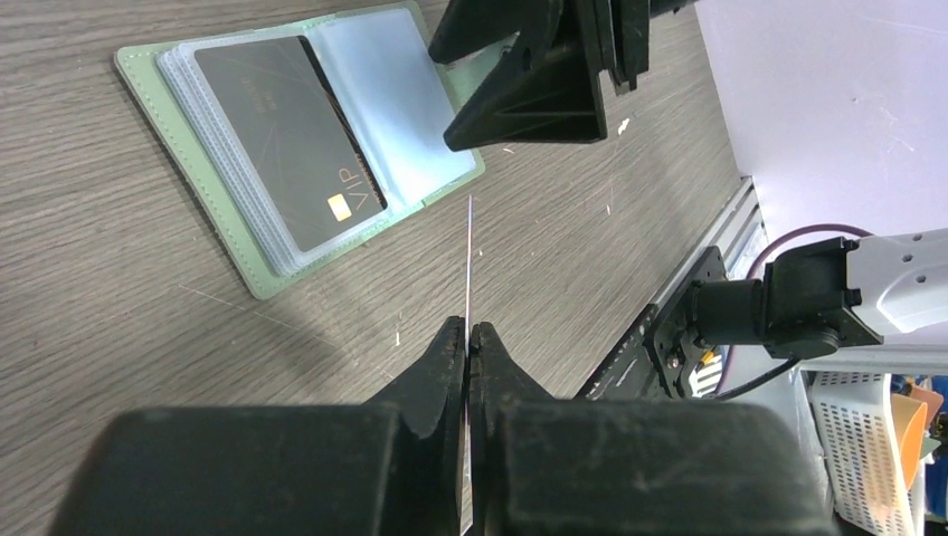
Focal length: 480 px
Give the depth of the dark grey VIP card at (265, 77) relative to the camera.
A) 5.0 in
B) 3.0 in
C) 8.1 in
C) 8.1 in
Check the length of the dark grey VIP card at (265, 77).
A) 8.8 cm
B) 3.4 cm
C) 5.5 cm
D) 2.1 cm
A) 8.8 cm
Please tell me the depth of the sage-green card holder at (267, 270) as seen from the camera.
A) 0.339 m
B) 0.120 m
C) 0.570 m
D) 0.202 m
D) 0.202 m
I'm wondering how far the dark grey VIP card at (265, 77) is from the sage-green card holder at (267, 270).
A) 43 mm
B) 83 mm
B) 83 mm
